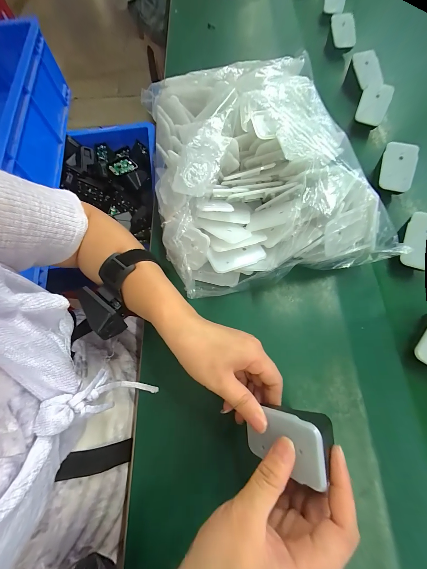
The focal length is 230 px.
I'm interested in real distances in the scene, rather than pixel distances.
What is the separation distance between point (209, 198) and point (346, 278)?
0.206 meters

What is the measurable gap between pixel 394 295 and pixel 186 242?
26.9cm

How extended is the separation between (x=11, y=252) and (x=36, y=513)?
0.210m

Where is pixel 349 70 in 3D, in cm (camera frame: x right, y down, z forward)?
(23.3, -36.8, 38.9)

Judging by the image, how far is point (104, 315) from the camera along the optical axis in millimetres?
236

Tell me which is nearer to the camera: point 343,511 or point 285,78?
point 343,511

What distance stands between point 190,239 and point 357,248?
0.635 ft

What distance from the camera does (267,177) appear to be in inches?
11.50

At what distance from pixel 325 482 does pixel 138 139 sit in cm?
72.2

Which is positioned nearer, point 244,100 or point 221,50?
point 244,100

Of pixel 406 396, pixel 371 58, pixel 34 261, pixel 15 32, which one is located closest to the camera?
pixel 34 261

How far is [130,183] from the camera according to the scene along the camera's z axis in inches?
21.64

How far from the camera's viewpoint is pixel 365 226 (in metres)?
0.248

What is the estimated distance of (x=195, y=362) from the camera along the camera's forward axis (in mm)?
195

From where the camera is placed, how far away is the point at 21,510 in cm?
15.7

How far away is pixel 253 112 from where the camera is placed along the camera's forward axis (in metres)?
0.264

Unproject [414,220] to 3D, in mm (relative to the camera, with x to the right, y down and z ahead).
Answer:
(243, -77, 274)

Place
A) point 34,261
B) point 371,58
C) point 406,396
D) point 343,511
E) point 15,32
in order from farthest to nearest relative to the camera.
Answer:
1. point 15,32
2. point 371,58
3. point 406,396
4. point 34,261
5. point 343,511

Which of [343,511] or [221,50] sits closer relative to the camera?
[343,511]

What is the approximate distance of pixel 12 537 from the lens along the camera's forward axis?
0.508ft

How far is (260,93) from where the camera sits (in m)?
0.261

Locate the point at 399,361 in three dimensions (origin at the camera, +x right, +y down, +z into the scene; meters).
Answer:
(0.216, 0.089, 0.263)

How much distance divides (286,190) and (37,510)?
0.378 m
